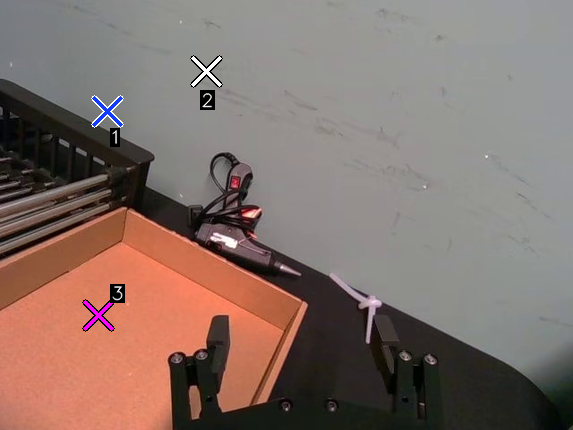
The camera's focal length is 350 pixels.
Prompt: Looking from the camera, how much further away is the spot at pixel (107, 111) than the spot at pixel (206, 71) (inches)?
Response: 2.4 inches

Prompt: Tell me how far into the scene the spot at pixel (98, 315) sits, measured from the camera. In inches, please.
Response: 10.9 inches

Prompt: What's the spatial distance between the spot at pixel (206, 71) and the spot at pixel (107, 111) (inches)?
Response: 6.3 inches

